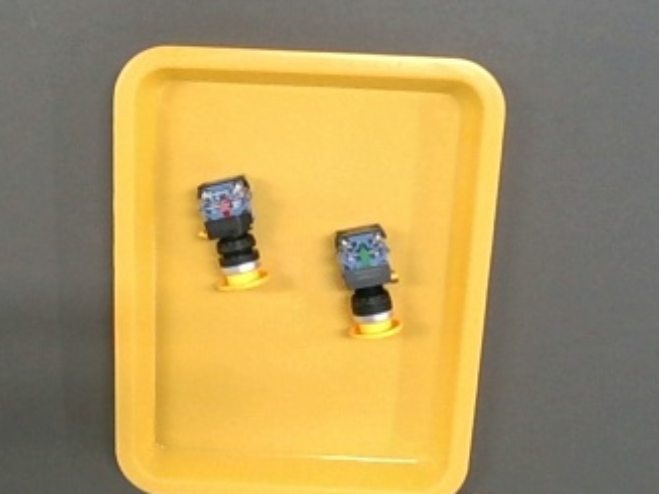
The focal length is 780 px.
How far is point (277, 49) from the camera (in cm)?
54.5
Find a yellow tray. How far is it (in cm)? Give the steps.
Position in the image: (248, 396)
Endpoints: (116, 269), (486, 285)
Size in the image = √((486 − 116)² + (285 − 269)²) = 370 px
Physical size ≈ 26.3 cm
Depth = focal length × physical size / size in the image = 780 × 26.3 / 370 = 55.4 cm
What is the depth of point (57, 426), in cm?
61.3
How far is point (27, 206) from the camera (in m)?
0.575
